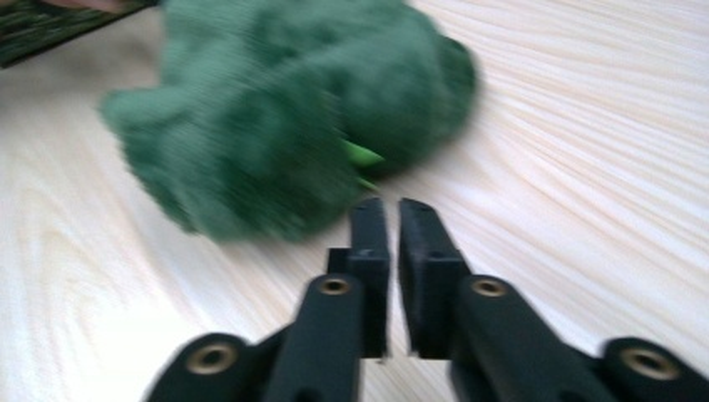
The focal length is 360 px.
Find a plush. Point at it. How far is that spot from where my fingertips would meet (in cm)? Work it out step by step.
Where the fingertips would meet: pixel (382, 222), depth: about 11.2 cm
Plush: pixel (275, 126), depth: about 12.6 cm
Ahead = object depth - fingertip depth = 12.6 - 11.2 = 1.4 cm
Right of the fingertips: about -3.6 cm
Down from the fingertips: about -3.2 cm
Total distance = sqrt(ahead^2 + right^2 + down^2) = sqrt(1.4^2 + (-3.6)^2 + (-3.2)^2) = 5.0 cm
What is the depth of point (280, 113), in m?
0.12
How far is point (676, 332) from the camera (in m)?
0.12
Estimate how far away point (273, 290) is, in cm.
15.1
